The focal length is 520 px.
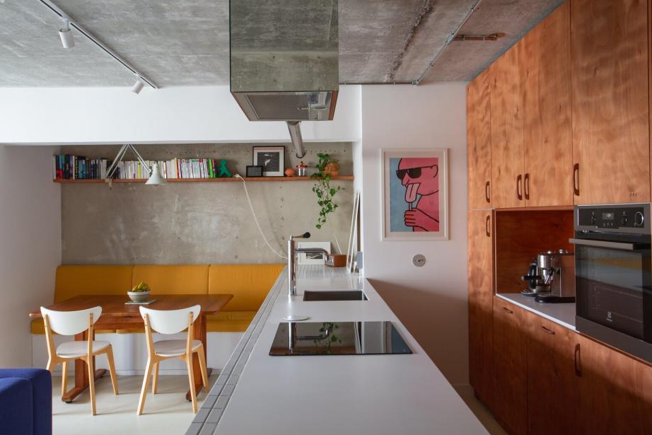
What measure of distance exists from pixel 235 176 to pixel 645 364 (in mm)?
4155

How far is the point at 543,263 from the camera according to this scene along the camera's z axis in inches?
122

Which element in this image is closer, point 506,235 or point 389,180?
point 506,235

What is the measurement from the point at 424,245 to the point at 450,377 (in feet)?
3.48

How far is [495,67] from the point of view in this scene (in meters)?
3.33

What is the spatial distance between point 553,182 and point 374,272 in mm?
1820

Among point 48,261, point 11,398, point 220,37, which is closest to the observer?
point 11,398

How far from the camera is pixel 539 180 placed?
8.81ft

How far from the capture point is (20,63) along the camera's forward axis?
3539 millimetres

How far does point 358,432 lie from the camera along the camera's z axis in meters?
1.17

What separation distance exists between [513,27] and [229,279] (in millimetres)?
3592

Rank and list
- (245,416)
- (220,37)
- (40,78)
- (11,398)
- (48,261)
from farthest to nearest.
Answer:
1. (48,261)
2. (40,78)
3. (220,37)
4. (11,398)
5. (245,416)

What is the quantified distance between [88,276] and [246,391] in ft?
14.6

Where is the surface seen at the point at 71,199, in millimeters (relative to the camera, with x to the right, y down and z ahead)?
(-2717, -196, 5473)

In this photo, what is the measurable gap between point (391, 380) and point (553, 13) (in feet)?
6.43

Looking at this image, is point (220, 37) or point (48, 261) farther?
point (48, 261)

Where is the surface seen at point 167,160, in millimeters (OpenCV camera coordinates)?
(-1663, -603, 5408)

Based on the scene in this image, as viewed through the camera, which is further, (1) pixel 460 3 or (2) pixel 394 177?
(2) pixel 394 177

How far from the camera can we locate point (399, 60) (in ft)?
11.5

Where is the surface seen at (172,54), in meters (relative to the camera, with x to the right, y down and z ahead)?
(-1.01, -1.07, 3.38)

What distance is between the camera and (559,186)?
2455 mm

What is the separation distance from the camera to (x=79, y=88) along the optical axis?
13.8 feet

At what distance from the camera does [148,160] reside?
539 centimetres
